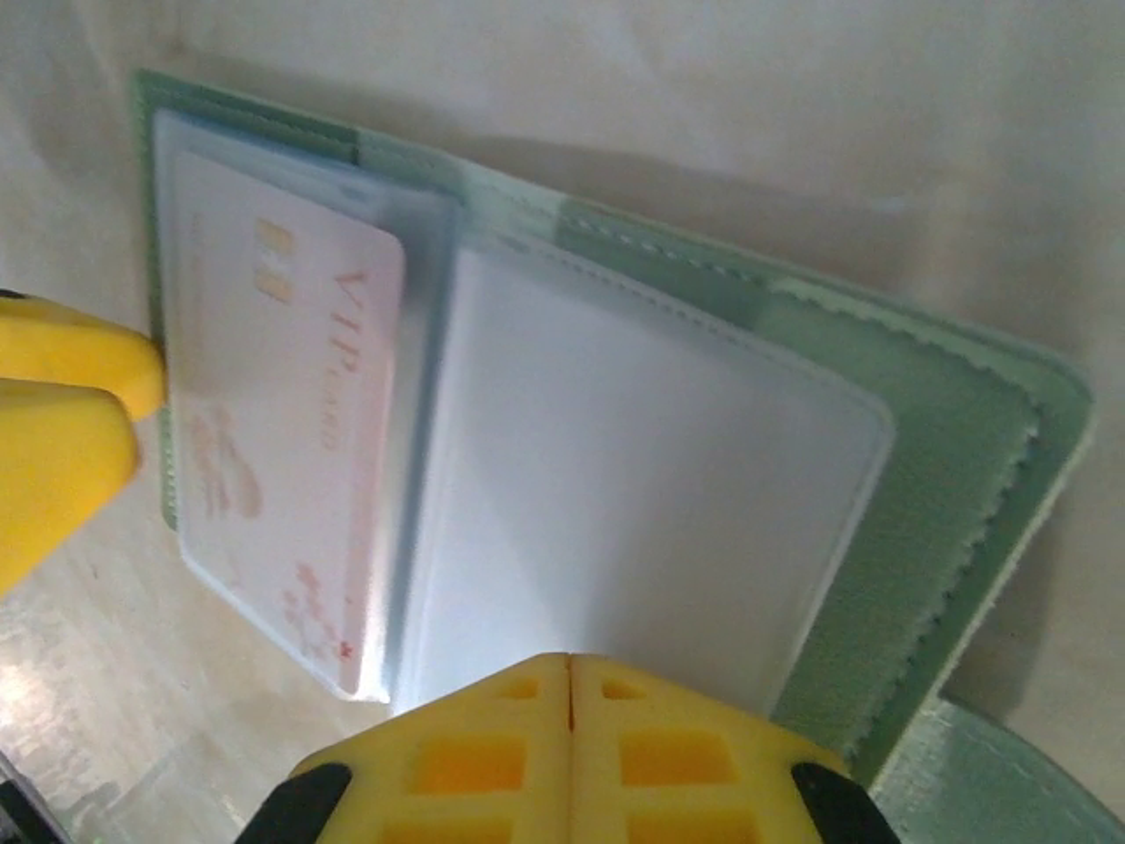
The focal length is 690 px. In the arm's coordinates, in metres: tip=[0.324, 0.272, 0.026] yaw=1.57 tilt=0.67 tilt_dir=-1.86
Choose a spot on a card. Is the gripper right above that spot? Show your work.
Card: at (290, 405)
Going straight down, the gripper lands at: (624, 642)
Offset right in the picture ≈ -0.054 m
Offset up in the picture ≈ 0.033 m
Picture right, in the arm's axes = (cos(yaw), sin(yaw)) = (cos(1.57), sin(1.57)) = (0.001, 1.000)
Picture up, in the arm's axes = (-sin(yaw), cos(yaw)) = (-1.000, 0.001)
Move = offset right × picture right + offset up × picture up = -0.054 × (0.001, 1.000) + 0.033 × (-1.000, 0.001) = (-0.033, -0.054) m
Target = tip + move = (0.324, 0.272) + (-0.033, -0.054) = (0.291, 0.218) m
Distance to move = √((-0.033)² + (-0.054)²) = 0.063 m
Lined up (within 0.02 m)? 0.063 ≥ 0.02, so no
